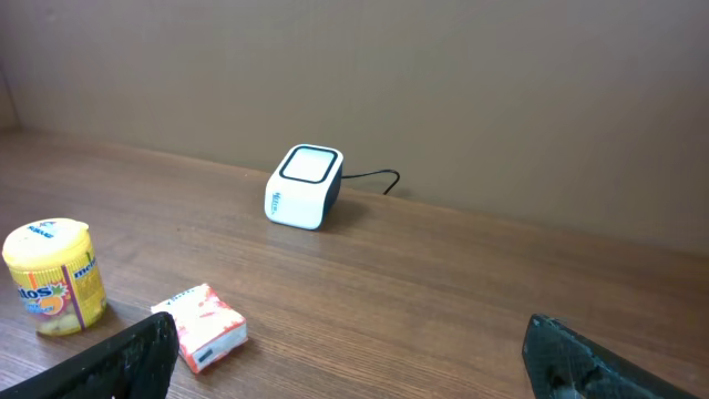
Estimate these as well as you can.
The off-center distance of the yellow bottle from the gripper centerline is 0.248 meters left.
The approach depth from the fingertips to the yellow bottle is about 0.172 meters.
